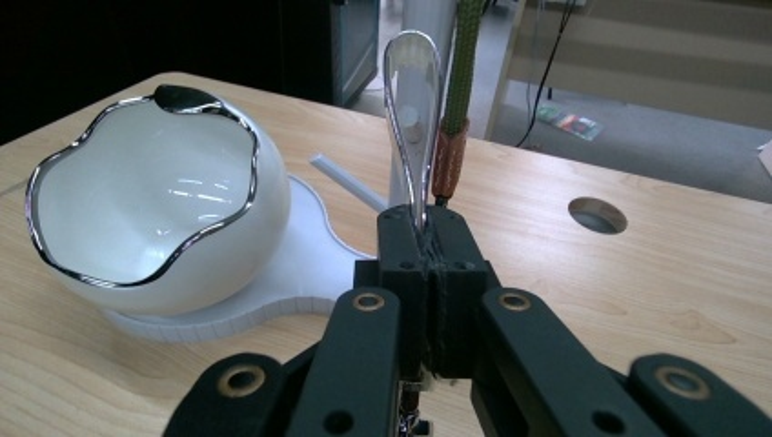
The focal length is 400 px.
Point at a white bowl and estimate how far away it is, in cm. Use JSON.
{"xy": [159, 199], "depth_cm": 26.5}
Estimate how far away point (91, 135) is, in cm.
23.4
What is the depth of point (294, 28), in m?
1.244
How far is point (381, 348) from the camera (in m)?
0.061
